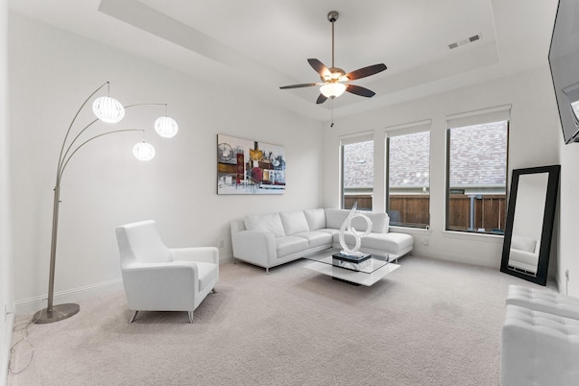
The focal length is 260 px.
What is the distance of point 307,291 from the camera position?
313 cm

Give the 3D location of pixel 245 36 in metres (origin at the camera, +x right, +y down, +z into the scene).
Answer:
(-0.57, -2.02, 3.37)

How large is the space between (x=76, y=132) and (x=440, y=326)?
4.24 m

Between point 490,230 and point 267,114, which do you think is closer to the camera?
point 490,230

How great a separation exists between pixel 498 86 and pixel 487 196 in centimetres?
171

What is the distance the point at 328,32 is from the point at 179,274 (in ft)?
10.7

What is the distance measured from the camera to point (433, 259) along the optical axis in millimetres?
4480

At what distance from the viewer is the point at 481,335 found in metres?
2.12

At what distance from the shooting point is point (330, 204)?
616 cm

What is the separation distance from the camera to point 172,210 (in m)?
3.74

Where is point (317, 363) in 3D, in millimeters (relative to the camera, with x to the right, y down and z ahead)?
(202, 1226, 1825)

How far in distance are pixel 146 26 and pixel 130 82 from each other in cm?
77

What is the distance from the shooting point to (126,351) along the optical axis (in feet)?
6.50

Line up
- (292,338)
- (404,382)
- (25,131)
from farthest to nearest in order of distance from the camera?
(25,131), (292,338), (404,382)

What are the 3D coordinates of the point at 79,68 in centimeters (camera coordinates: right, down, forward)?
(-236, -139, 295)

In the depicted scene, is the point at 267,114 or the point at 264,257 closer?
the point at 264,257

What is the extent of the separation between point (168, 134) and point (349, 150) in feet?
13.4

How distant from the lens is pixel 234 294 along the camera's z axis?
3.04 m

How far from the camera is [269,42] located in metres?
3.49

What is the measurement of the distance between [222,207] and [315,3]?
10.2 feet

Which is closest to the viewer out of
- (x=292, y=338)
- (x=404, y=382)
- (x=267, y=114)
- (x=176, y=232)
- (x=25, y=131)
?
(x=404, y=382)

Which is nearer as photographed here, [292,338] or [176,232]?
[292,338]

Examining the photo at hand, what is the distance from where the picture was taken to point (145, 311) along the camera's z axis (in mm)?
2667
